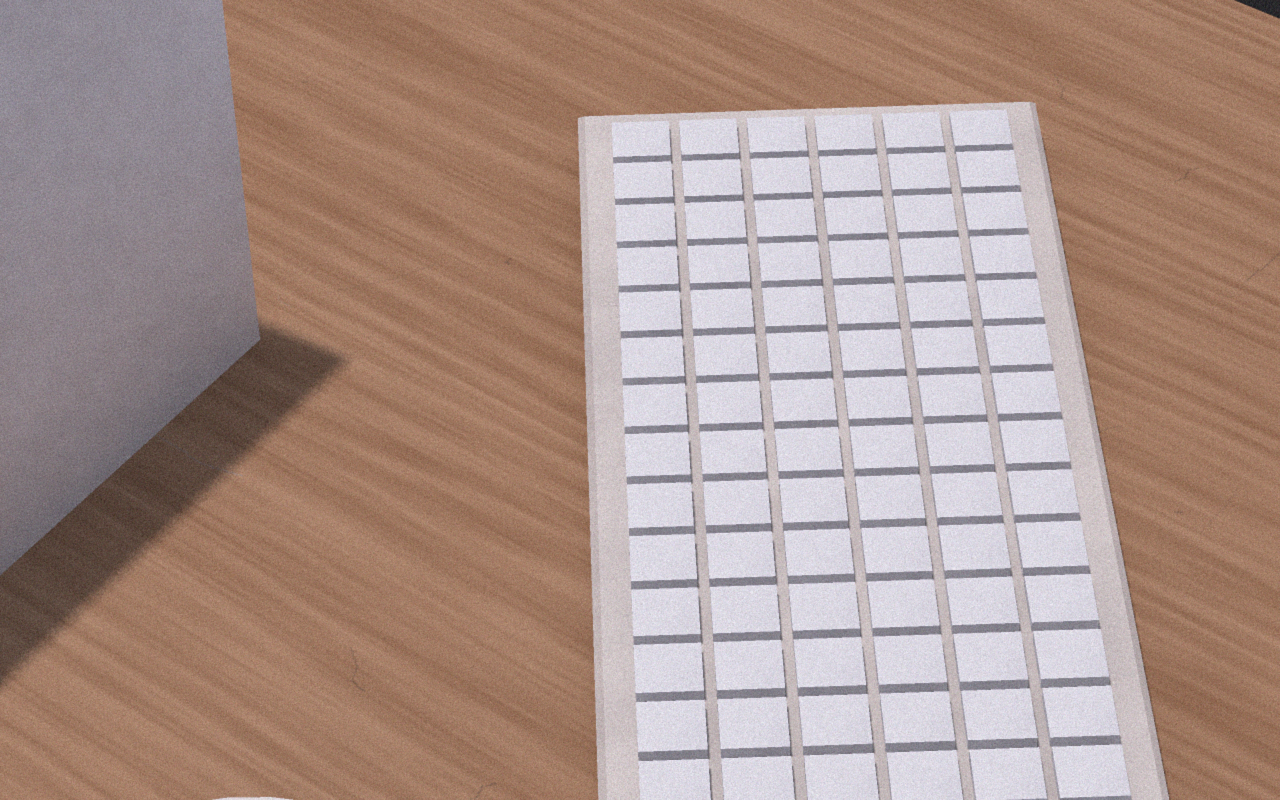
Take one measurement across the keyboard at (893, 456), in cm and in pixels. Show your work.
Actual size ~ 12.9 cm
Opposite edges: (588, 466), (1101, 450)
Apparent size = sqrt((1101 - 588)**2 + (466 - 450)**2) = 513 px
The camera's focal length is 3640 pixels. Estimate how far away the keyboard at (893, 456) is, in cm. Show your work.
Depth = focal length * actual size / apparent size = 3640 * 12.9 / 513 = 91.5 cm
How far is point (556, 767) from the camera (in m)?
0.857
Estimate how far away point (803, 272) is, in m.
0.970
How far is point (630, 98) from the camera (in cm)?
106.0
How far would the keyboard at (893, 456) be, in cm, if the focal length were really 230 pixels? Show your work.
Depth = focal length * actual size / apparent size = 230 * 12.9 / 513 = 5.8 cm
